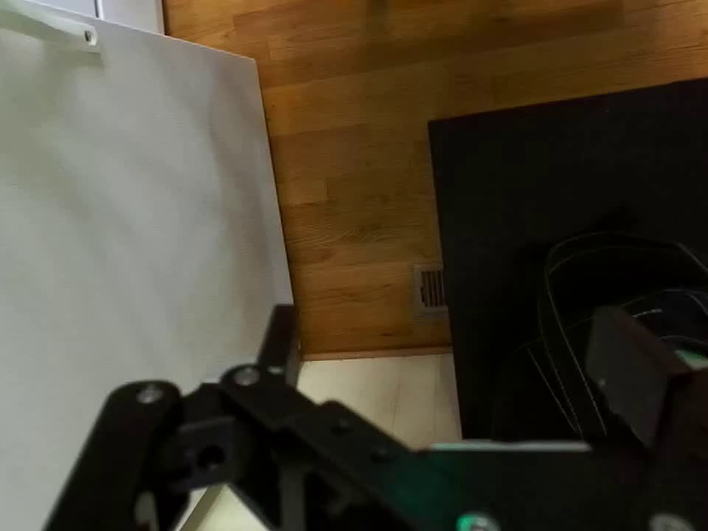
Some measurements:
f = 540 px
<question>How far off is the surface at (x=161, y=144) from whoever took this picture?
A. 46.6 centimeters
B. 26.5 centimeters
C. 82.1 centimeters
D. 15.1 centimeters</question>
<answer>C.</answer>
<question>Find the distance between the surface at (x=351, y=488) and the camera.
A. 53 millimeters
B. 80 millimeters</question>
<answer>B.</answer>
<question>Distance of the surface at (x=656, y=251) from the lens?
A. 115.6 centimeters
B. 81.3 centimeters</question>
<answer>B.</answer>
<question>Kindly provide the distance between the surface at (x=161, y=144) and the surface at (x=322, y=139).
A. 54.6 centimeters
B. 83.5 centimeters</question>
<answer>A.</answer>
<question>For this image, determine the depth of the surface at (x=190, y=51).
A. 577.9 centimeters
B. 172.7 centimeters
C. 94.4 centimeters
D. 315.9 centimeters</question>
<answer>C.</answer>
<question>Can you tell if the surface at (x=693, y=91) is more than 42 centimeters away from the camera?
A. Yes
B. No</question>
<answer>A.</answer>
